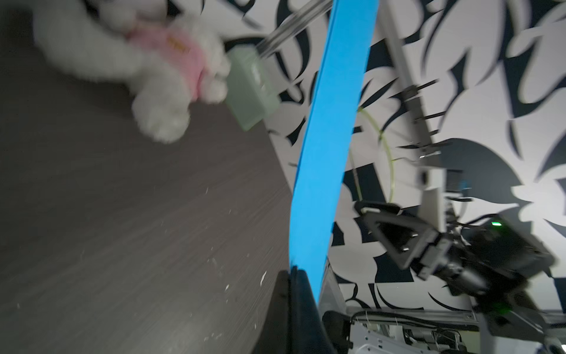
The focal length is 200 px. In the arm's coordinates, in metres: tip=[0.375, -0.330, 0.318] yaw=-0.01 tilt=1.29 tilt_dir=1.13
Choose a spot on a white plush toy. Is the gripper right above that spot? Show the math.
White plush toy: at (169, 62)
Spot straight below the gripper: (80, 302)
Error right in the picture ≈ -0.053 m, after correcting for the viewing angle (in raw pixels, the point is right of the landing spot)
Error up in the picture ≈ 0.315 m
Picture right, in the arm's axes = (cos(yaw), sin(yaw)) = (cos(-0.01), sin(-0.01)) = (1.000, -0.010)
Picture up, in the arm's axes = (-sin(yaw), cos(yaw)) = (0.010, 1.000)
Move = error right · picture right + error up · picture up = -0.053 · (1.000, -0.010) + 0.315 · (0.010, 1.000) = (-0.050, 0.316) m
Goal = tip + move = (0.375, -0.330) + (-0.050, 0.316) = (0.325, -0.014) m
Distance to move = √((-0.050)² + 0.316²) = 0.320 m
Lined up (within 0.02 m)? 0.320 ≥ 0.02, so no
